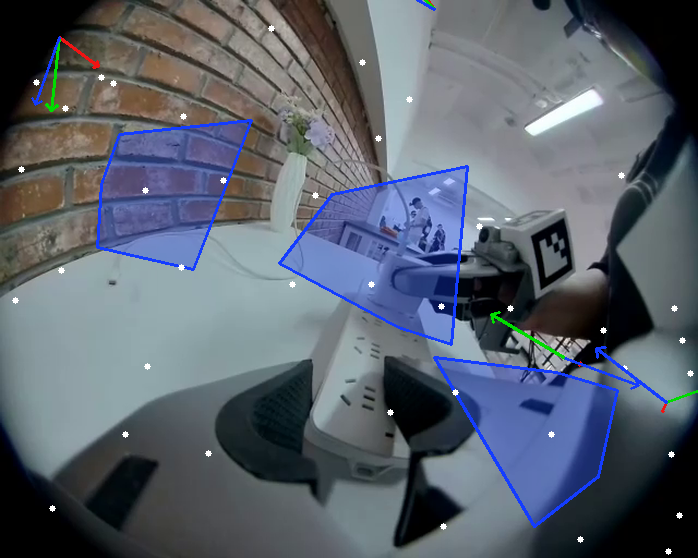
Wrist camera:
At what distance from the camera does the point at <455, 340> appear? 23.8 centimeters.
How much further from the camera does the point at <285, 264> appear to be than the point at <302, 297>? 6.8 centimeters.
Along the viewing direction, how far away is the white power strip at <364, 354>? 11.3 centimeters.
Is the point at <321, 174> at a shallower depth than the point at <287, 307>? No.
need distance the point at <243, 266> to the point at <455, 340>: 35.6 centimeters.
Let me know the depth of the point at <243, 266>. 22.4 centimeters.
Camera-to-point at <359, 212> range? 193.7 centimeters.
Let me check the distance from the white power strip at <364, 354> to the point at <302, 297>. 12.5 centimeters.
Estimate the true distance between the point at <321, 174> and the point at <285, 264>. 62.6 centimeters.
